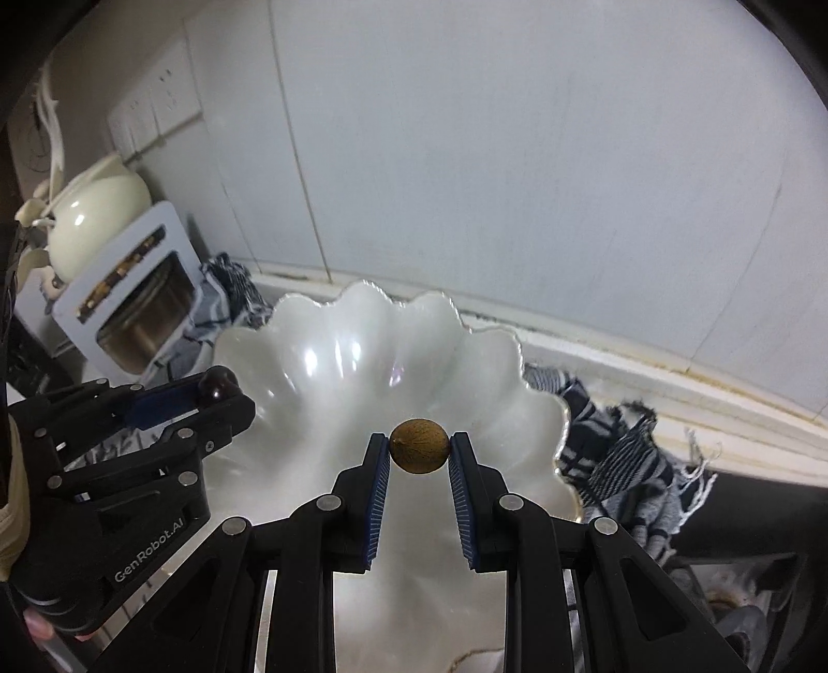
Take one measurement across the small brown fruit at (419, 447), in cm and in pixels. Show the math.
Actual span: about 2.1 cm
Edges: (419, 418), (419, 474)
Apparent span = 474 - 418 = 56 px
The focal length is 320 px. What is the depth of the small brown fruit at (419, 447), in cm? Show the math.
Depth = focal length * actual span / apparent span = 320 * 2.1 / 56 = 12.0 cm
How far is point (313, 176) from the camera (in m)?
0.211
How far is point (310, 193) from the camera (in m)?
0.226
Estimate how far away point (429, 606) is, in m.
0.148
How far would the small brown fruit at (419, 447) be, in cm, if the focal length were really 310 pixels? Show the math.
Depth = focal length * actual span / apparent span = 310 * 2.1 / 56 = 11.6 cm
